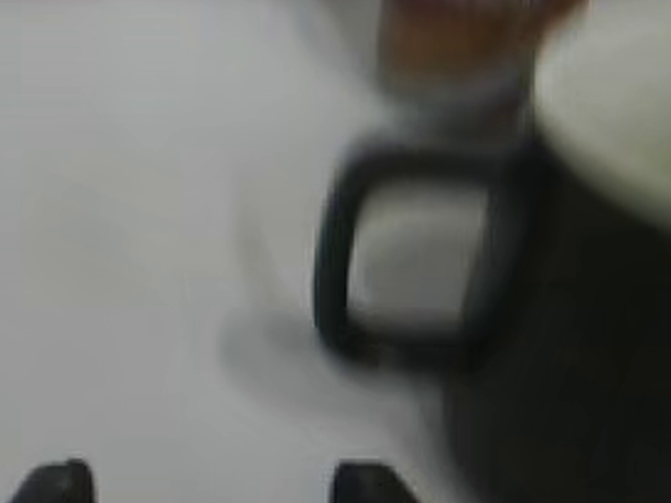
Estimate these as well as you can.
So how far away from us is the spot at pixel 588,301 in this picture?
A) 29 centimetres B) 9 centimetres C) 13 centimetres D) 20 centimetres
D
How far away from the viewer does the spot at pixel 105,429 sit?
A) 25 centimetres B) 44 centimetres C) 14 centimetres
A
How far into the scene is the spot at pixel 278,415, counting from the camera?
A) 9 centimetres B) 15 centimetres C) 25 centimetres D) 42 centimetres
C
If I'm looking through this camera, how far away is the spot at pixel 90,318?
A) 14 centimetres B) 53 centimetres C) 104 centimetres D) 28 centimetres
D
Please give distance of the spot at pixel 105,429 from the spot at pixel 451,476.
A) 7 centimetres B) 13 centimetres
A
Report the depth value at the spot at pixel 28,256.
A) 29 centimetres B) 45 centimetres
A
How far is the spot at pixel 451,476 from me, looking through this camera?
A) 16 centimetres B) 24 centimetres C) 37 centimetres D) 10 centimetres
B
